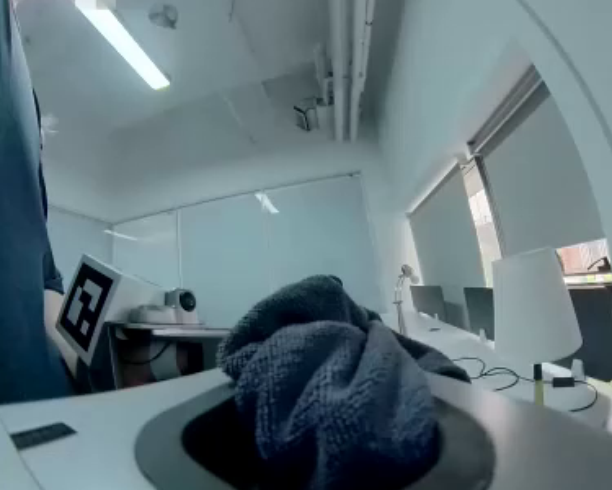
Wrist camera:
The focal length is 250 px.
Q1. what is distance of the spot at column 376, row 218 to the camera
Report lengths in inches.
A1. 105.8

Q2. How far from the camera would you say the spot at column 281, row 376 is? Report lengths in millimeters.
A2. 67

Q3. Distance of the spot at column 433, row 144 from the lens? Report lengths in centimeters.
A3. 128.8

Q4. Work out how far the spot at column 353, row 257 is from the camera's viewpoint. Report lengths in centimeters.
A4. 267.4

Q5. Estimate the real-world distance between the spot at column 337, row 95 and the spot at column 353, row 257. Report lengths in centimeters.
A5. 166.1

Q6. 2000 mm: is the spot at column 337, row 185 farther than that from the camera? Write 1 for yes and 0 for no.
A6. 1

